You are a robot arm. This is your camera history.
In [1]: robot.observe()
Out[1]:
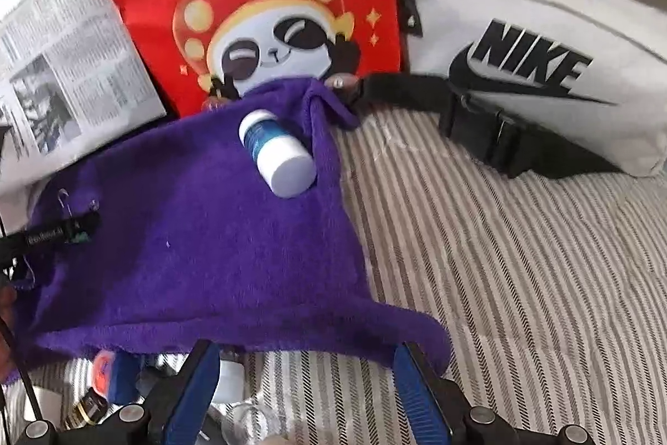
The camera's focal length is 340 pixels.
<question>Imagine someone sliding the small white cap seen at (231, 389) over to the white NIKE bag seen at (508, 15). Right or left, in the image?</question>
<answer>Right</answer>
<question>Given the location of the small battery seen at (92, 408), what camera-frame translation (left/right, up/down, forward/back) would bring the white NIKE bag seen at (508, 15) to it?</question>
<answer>Left 11.6 inches, down 11.0 inches, forward 0.8 inches</answer>
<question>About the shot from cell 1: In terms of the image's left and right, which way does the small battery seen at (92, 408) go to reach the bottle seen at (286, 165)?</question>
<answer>Right</answer>
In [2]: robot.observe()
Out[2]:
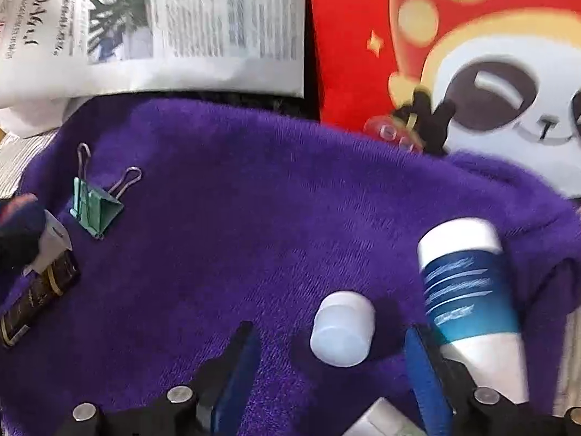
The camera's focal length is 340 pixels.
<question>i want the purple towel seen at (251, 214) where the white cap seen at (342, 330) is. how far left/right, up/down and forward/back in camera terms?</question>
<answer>Right 1.8 inches, down 1.8 inches, back 2.0 inches</answer>
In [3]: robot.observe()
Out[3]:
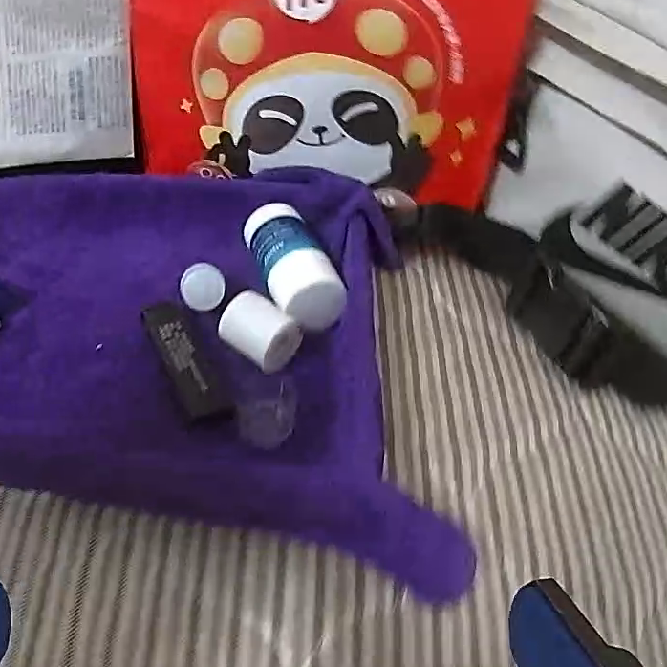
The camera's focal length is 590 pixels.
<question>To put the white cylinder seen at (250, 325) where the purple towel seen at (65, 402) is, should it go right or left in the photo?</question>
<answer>Left</answer>
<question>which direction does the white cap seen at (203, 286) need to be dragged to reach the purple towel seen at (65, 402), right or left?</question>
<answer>Left</answer>
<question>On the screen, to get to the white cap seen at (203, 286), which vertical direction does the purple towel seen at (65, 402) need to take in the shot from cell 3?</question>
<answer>Up</answer>
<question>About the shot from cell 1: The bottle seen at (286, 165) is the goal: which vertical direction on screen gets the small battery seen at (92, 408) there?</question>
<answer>Up</answer>
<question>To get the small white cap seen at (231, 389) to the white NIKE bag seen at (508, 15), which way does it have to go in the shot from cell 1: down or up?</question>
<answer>Up</answer>
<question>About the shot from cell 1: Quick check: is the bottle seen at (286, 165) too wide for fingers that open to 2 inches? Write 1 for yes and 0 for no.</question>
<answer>0</answer>
